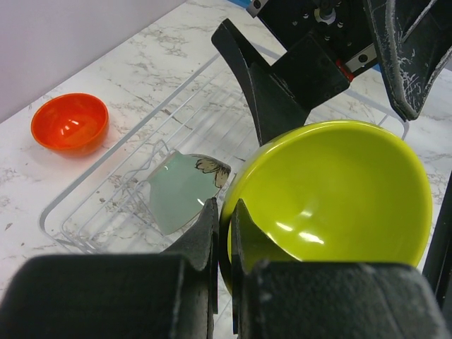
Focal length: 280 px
<question>Does the width of the orange bowl at pixel (69, 125) exceed 300 millimetres?</question>
<answer>No</answer>
<question>please estimate depth for the orange bowl at pixel (69, 125)
Roughly is fine. Say it as you would aloud.</question>
<answer>Four hundred forty-nine millimetres</answer>
<question>need distance the orange bowl at pixel (69, 125) to the lime green bowl at pixel (336, 191)
Roughly is fine. Say it as you would aloud.</question>
<answer>Four hundred forty-one millimetres</answer>
